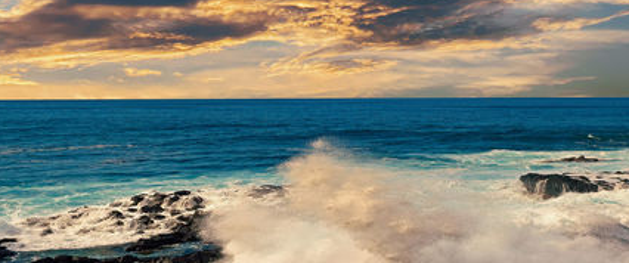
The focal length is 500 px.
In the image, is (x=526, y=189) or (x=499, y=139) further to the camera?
(x=499, y=139)

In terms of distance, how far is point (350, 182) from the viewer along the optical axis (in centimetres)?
2946

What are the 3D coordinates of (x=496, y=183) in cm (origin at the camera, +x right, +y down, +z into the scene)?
(1346, 387, 3657)

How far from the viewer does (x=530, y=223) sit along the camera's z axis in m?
24.7

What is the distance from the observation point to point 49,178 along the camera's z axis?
41233mm

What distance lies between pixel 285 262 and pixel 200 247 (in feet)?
16.8

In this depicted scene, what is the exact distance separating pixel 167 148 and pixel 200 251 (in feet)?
137

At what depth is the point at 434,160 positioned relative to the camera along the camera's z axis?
51.0 metres

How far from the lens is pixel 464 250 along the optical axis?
2010cm

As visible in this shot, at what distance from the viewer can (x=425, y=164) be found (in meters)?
48.1

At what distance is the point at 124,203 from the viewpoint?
31176 mm

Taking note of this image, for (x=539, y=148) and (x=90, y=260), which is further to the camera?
(x=539, y=148)

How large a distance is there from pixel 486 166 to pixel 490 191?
12.4m

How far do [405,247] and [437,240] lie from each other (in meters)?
1.60

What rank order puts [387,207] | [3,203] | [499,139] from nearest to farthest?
[387,207]
[3,203]
[499,139]

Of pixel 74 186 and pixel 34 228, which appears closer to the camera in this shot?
pixel 34 228

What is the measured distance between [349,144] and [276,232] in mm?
47633

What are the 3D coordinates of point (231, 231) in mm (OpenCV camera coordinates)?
(-4114, 4951, 25033)

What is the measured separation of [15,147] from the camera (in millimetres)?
62895

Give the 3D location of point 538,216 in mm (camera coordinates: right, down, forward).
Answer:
(12023, 4562, 26522)

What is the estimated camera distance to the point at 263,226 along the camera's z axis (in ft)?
82.2

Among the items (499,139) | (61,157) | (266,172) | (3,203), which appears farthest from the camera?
(499,139)

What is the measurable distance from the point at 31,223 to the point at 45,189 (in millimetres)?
10411
